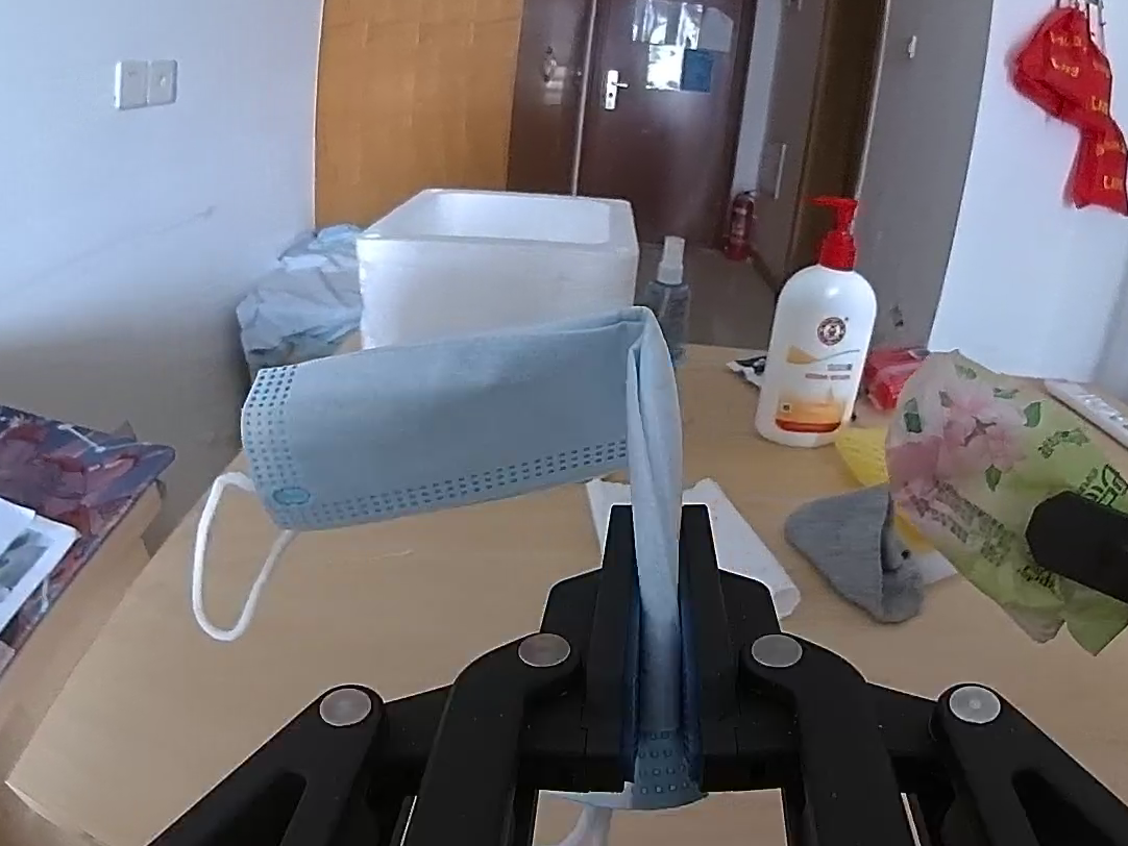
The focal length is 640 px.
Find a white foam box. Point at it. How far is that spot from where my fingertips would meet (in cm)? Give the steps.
Where the fingertips would meet: pixel (653, 525), depth ≈ 13.1 cm
White foam box: pixel (462, 260), depth ≈ 36.1 cm
Ahead = object depth - fingertip depth = 36.1 - 13.1 = 23.0 cm
Right of the fingertips ≈ -11.2 cm
Down from the fingertips ≈ -9.2 cm
Straight-line distance = sqrt(ahead^2 + right^2 + down^2) = sqrt(23.0^2 + (-11.2)^2 + (-9.2)^2) = 27.2 cm
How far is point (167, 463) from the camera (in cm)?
36.4
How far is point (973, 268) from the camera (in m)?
1.71
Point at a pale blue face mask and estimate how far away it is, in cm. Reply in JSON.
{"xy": [375, 434], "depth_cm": 11.6}
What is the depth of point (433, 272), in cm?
36.2
